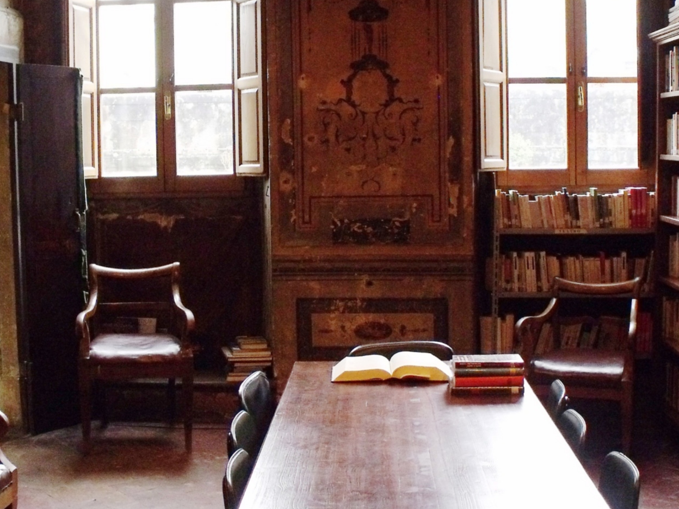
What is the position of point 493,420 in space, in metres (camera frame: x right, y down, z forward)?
(0.53, 0.57, 3.00)

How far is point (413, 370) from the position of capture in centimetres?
349

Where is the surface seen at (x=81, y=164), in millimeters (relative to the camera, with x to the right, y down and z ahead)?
(-1626, -569, 5478)

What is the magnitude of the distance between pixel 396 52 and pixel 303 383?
2556 millimetres

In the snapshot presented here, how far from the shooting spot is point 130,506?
4.29m

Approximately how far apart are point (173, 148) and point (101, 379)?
1.60m

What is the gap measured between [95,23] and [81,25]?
17cm

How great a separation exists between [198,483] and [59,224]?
1.87 m

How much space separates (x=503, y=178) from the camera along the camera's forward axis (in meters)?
5.64

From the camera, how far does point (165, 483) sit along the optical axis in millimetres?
4584

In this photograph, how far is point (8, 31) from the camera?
5307 millimetres

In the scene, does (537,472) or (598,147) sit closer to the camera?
(537,472)

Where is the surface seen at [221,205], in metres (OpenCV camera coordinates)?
(-0.80, -0.34, 5.89)

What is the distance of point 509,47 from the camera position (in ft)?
18.4

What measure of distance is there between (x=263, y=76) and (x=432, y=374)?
8.75 feet

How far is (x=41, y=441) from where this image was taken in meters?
5.26

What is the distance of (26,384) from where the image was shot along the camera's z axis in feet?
17.5

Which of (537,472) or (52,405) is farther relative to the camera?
(52,405)

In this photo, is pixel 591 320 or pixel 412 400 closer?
pixel 412 400

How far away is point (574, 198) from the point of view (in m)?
5.33

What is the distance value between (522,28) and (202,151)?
7.50ft

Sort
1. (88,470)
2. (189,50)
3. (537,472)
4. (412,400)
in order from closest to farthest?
(537,472)
(412,400)
(88,470)
(189,50)

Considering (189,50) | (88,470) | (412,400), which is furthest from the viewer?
(189,50)
